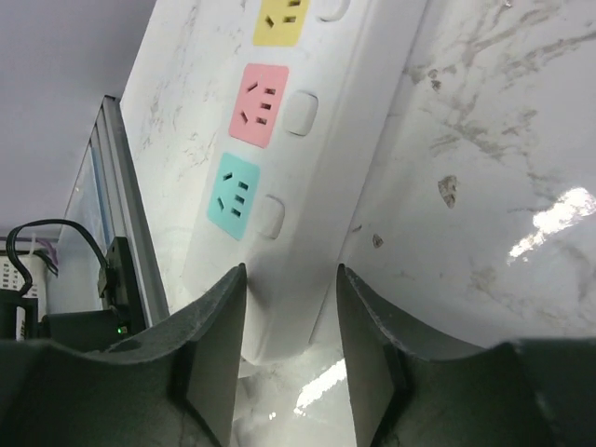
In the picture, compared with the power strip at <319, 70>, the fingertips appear lower.
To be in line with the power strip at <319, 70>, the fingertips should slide 1 cm right.
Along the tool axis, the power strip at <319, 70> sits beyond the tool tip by 5 cm.
